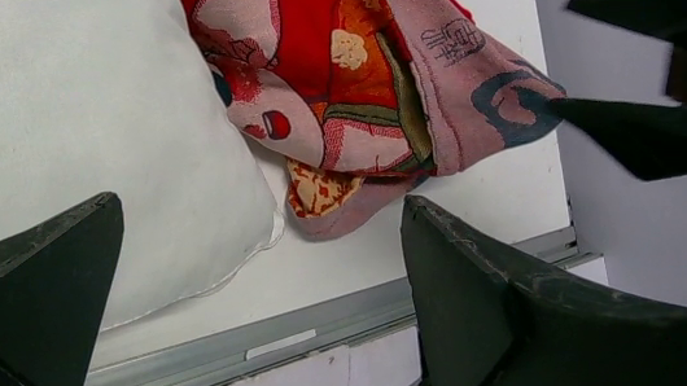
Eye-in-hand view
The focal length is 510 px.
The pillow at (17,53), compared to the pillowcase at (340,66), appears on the left side in the image.
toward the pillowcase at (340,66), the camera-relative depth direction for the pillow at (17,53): farther
